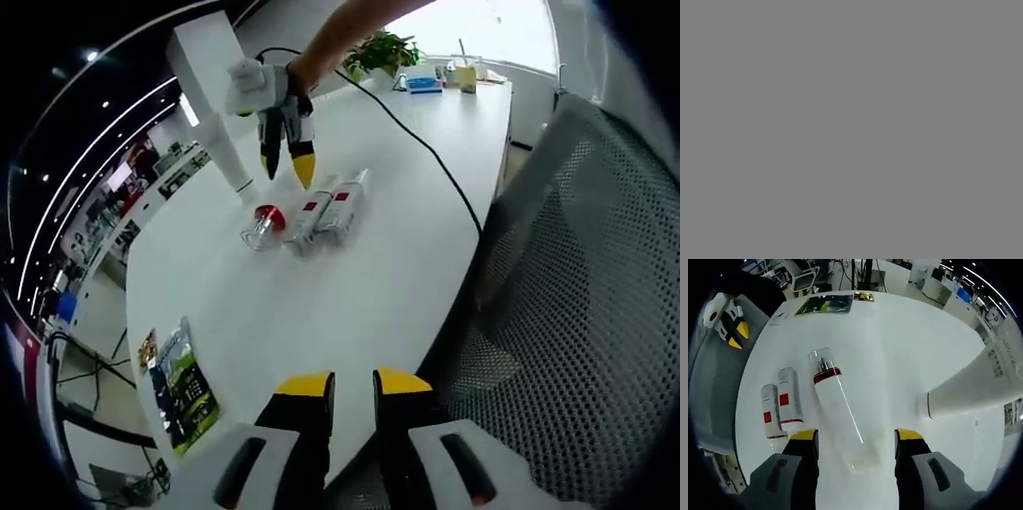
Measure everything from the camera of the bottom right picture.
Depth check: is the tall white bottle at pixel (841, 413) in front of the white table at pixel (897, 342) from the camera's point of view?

yes

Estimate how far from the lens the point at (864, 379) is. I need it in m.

0.170 m

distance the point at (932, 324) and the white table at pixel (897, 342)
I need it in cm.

18.7 cm

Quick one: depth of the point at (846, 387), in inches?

6.5 in

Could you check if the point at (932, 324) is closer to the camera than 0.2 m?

no

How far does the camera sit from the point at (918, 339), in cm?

21.3 cm

